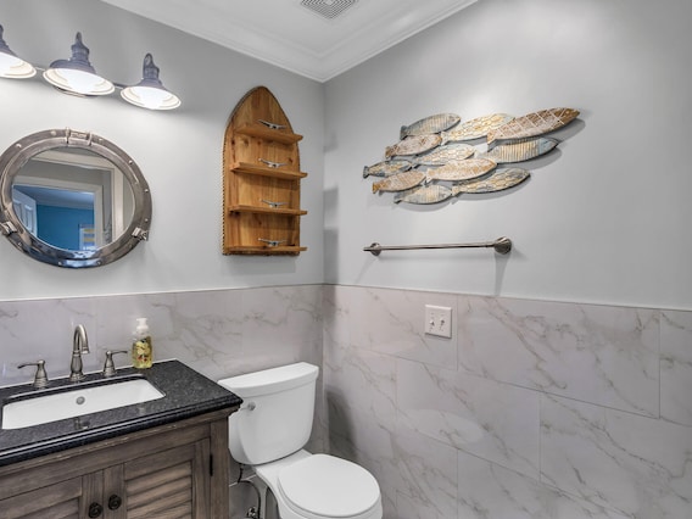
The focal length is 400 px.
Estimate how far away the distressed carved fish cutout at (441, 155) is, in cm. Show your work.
Edge pixels: (414, 162), (475, 148)
Physical size ~ 26.5 cm
Size in pixels = sqrt((475 - 414)**2 + (162 - 148)**2) = 63 px
Depth = focal length * physical size / size in pixels = 400 * 26.5 / 63 = 168.3 cm
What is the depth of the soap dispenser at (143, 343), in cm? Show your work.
Edge pixels: (140, 317), (142, 369)
Physical size ~ 21.2 cm
Size in pixels = sqrt((142 - 140)**2 + (369 - 317)**2) = 52 px
Depth = focal length * physical size / size in pixels = 400 * 21.2 / 52 = 163.1 cm
